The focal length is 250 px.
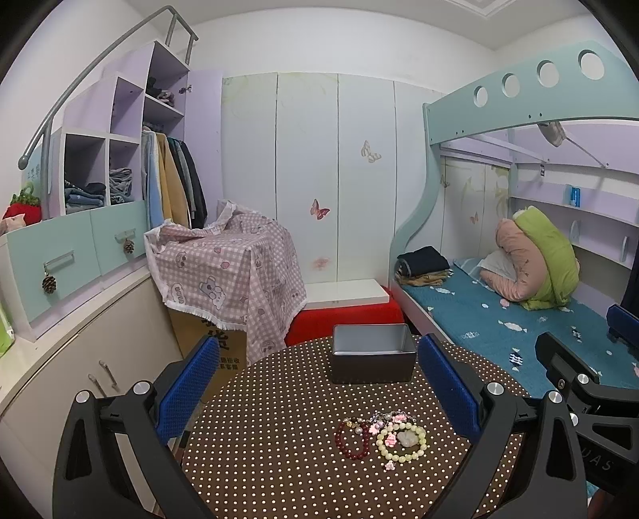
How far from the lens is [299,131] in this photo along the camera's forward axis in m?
1.42

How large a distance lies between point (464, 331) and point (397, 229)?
2.944 ft

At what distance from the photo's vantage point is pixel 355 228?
5.388 ft

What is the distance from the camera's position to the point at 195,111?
47.70 inches

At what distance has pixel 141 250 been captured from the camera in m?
0.87

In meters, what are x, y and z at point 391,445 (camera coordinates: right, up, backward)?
(0.096, -0.243, -0.264)

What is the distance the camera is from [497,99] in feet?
2.32

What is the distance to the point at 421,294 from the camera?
1363 mm

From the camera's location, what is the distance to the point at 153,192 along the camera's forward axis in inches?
35.55

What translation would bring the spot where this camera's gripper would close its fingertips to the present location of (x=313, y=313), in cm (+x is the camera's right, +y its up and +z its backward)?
(-4.4, -23.1, -126.8)

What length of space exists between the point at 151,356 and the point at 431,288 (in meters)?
1.53

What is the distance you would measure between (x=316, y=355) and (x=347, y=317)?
37.94 inches

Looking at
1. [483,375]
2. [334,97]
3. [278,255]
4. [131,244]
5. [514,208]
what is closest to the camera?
[483,375]

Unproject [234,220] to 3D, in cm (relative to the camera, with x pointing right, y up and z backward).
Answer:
(-51.5, 27.8, -139.4)

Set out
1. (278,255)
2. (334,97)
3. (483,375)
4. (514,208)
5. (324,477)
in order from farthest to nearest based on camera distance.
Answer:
(514,208), (334,97), (278,255), (483,375), (324,477)

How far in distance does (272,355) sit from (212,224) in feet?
3.56

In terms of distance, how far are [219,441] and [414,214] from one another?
5.513 feet

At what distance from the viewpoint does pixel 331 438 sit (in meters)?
0.29

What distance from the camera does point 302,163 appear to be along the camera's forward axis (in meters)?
1.48

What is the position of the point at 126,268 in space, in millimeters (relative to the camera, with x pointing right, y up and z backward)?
(-796, -4, -780)

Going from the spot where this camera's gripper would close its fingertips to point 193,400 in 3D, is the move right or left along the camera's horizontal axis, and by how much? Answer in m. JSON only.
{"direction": "left", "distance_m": 0.050}

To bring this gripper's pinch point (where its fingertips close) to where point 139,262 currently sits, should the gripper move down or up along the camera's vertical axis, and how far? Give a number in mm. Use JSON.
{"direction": "up", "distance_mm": 59}

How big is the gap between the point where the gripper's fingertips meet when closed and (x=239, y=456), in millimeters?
274

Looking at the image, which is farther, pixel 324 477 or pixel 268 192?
pixel 268 192

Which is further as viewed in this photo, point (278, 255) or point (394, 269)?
point (394, 269)

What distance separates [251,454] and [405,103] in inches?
76.47

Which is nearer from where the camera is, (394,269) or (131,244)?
(131,244)
